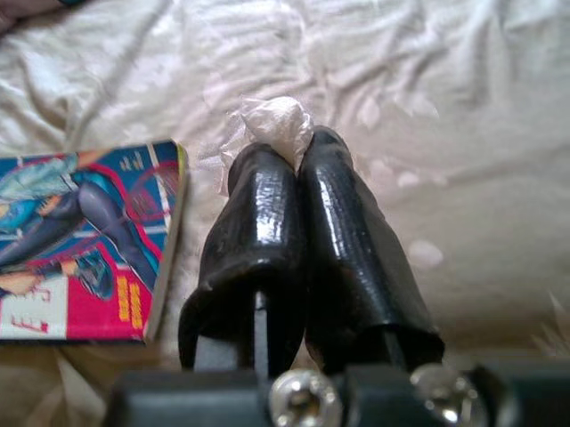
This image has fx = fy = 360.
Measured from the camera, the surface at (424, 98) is 32.6 centimeters away.
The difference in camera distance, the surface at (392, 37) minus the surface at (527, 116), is 8.5 centimeters.
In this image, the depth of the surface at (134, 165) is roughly 27.9 centimeters.
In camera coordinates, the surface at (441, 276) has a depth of 23.0 centimeters.
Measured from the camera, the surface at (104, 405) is 21.1 centimeters away.
